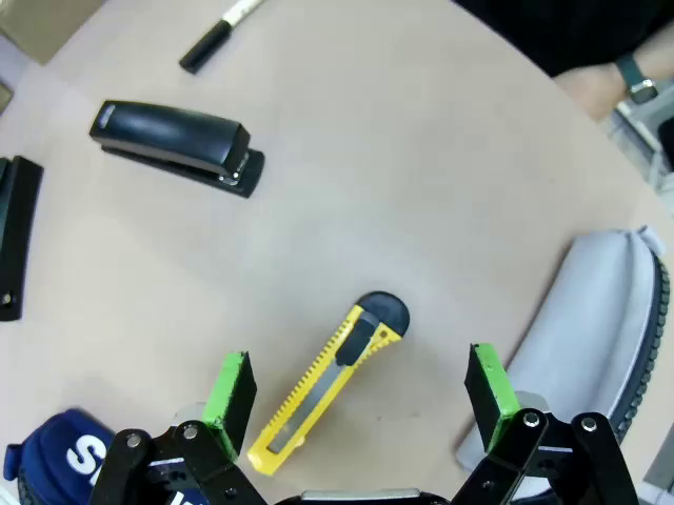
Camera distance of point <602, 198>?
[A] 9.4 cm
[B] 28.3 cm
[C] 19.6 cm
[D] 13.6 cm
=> [B]
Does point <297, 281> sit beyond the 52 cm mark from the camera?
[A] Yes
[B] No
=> [B]
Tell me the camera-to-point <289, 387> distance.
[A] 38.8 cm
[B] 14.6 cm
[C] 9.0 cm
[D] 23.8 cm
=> [D]
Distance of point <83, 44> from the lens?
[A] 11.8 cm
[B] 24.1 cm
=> [B]
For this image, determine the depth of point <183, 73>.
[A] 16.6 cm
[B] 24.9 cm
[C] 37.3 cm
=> [B]
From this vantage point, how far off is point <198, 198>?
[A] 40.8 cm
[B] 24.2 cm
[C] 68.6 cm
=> [B]
